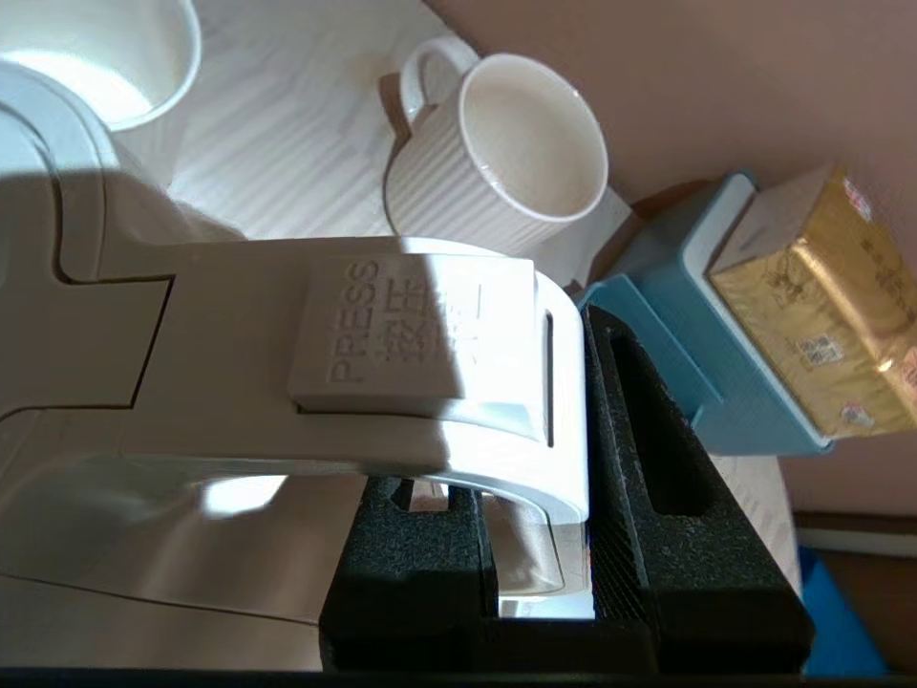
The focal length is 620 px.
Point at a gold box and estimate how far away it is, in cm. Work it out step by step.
Pixel: (819, 290)
Endpoints: (769, 360), (903, 264)
Apparent span = sqrt((903 - 769)^2 + (360 - 264)^2) = 165 px
Physical span: about 9.6 cm
Distance from the camera = focal length * physical span / apparent span = 620 * 9.6 / 165 = 36.1 cm
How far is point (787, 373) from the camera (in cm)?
37.3
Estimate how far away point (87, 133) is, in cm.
9.3
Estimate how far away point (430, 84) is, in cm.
36.0
